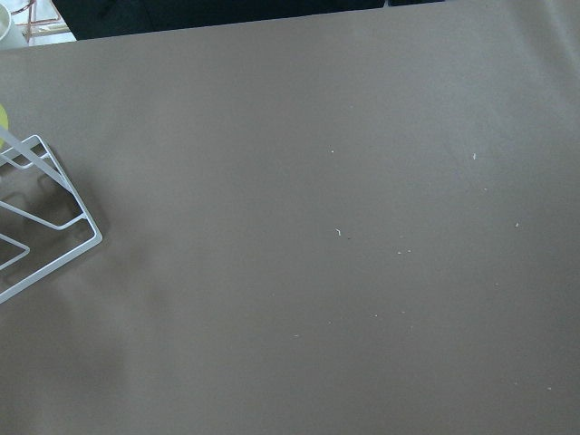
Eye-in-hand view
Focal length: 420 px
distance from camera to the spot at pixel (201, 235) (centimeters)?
~40.3cm.
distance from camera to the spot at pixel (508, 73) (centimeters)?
~47.0cm.
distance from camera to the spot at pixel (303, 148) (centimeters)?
~43.5cm.
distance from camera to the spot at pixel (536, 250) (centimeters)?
~40.6cm.
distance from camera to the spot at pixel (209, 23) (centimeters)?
~55.3cm.
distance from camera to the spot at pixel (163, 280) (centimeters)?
~38.9cm.
